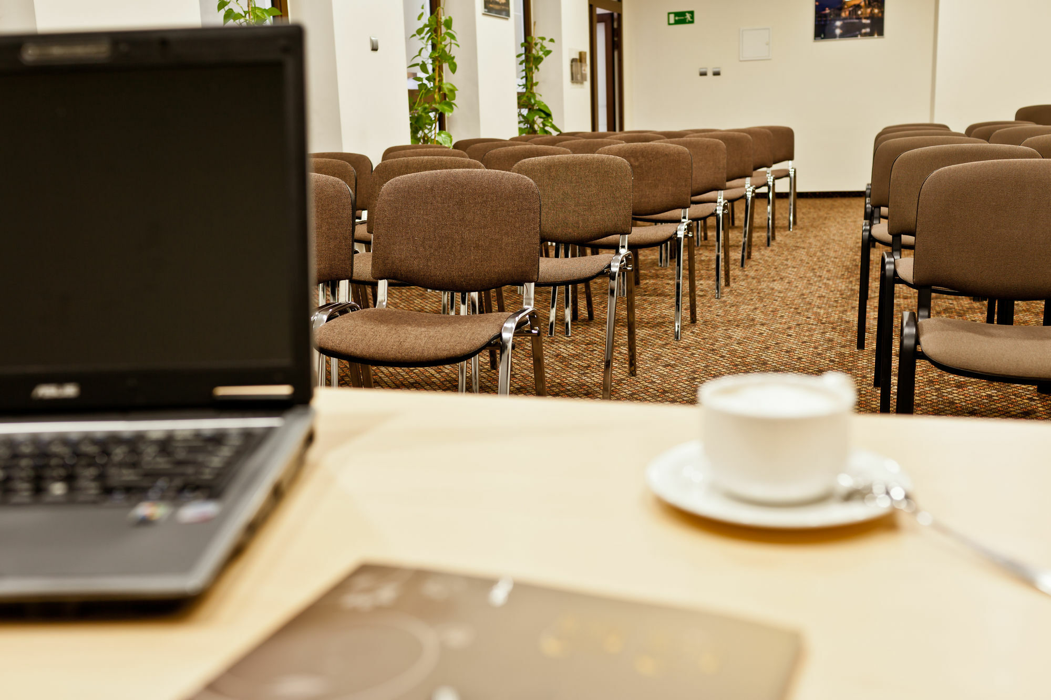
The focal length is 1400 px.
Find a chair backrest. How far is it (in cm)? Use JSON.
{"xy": [457, 230], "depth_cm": 359.7}
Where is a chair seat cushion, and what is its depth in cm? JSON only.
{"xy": [408, 336], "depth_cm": 337.5}
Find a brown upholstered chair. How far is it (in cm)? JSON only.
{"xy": [906, 233], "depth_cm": 448.4}
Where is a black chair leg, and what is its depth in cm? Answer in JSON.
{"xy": [886, 329], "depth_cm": 365.2}
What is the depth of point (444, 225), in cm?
360.3
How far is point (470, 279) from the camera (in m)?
3.610
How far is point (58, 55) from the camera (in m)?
1.933
